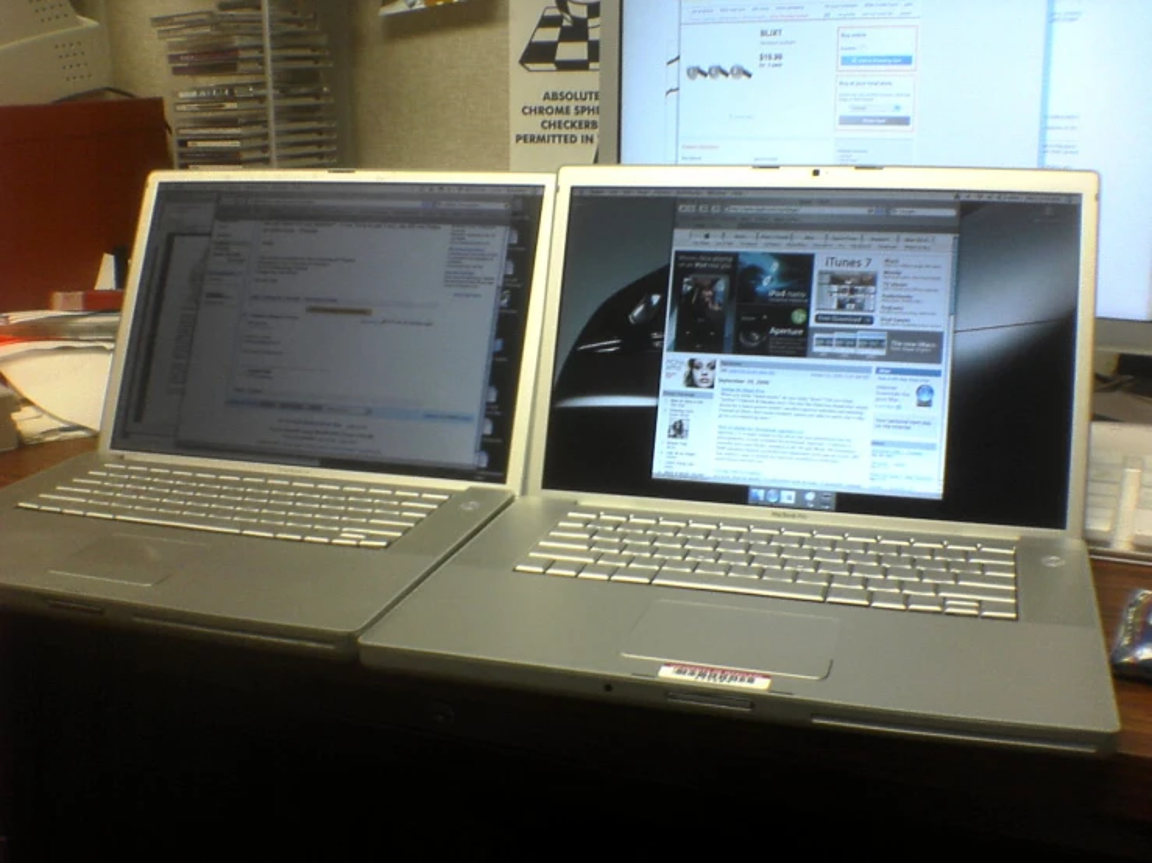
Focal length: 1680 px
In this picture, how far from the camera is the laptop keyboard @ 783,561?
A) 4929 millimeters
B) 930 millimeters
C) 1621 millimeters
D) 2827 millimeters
B)
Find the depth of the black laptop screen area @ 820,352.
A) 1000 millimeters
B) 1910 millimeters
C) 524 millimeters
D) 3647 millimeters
A)
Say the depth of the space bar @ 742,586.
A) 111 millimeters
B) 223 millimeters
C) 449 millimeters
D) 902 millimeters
D)
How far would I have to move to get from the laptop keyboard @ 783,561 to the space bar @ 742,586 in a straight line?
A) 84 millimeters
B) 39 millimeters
B)
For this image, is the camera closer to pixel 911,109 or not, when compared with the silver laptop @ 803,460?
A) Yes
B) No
B)
